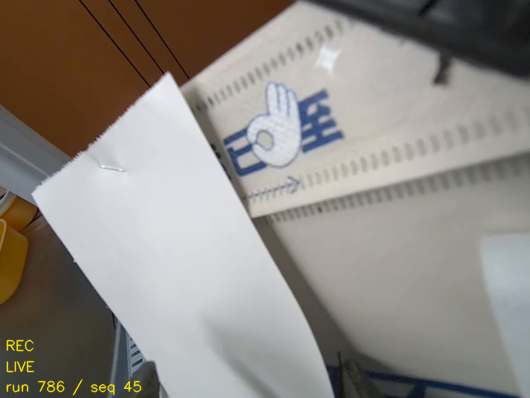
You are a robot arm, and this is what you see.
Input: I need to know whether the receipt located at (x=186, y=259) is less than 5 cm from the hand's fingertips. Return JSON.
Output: {"answer": true}
